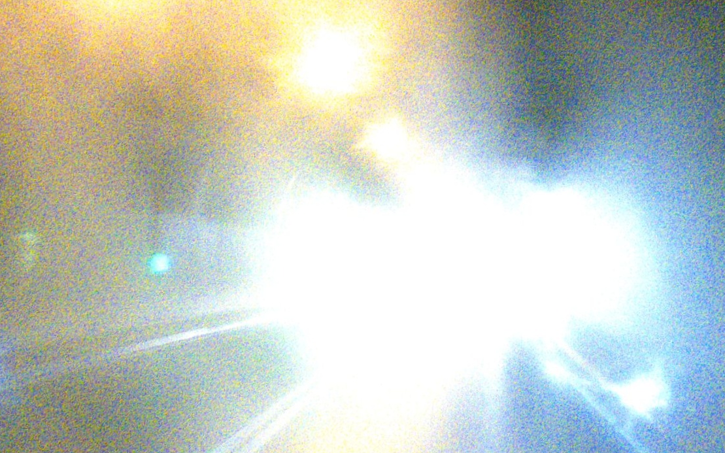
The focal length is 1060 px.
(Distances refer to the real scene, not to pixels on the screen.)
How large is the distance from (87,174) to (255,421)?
1121 centimetres

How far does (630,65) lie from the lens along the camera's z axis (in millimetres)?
17089

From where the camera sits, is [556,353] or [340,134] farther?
[340,134]

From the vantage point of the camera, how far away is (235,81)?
2132 cm

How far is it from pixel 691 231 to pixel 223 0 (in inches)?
297

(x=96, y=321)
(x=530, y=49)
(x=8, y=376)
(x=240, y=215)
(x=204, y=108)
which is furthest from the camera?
(x=240, y=215)

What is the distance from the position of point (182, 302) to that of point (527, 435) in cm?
1812

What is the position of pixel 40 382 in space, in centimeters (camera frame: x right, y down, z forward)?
(-406, 189, 1379)

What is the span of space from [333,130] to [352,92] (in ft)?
20.1

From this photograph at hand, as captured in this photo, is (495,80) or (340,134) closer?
(495,80)

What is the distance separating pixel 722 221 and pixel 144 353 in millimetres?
9856

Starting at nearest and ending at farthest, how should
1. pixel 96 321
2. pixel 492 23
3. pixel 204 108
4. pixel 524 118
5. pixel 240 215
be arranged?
pixel 492 23
pixel 96 321
pixel 204 108
pixel 524 118
pixel 240 215

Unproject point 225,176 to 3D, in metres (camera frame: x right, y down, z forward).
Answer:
(-3.75, -1.30, 29.76)

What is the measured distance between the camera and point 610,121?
2109 centimetres

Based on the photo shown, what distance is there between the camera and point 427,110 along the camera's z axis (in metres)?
25.6

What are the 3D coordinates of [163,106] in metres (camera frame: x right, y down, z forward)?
(-4.16, -2.39, 22.76)

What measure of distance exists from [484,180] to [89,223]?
29.7 metres

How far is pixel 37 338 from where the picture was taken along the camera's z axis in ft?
58.2

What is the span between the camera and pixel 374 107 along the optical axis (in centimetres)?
2379

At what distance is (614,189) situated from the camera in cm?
2332

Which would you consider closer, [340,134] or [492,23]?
[492,23]

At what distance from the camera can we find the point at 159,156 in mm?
24056

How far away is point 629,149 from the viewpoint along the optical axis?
20.0 m
